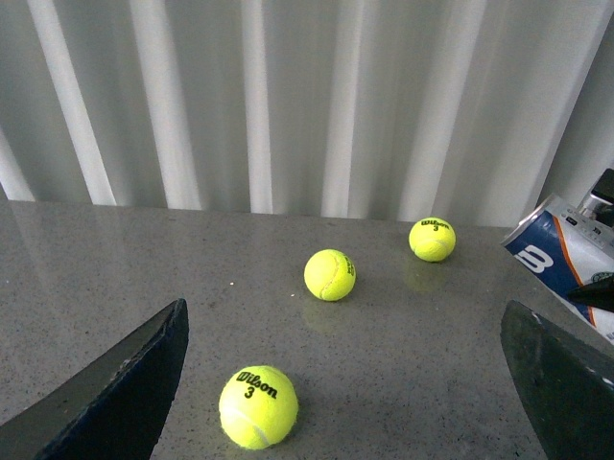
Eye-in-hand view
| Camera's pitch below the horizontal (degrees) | 30 |
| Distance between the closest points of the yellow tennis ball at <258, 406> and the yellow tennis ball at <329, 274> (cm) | 15 |
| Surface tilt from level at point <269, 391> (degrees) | 24 |
